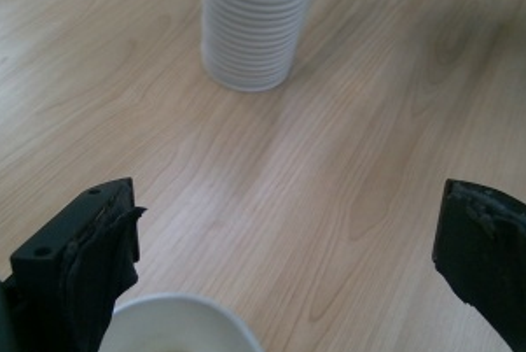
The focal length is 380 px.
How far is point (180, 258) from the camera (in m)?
0.220
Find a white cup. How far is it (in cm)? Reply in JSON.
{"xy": [254, 14], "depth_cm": 23.5}
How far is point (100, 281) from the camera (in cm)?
7.7
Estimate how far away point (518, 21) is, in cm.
38.5
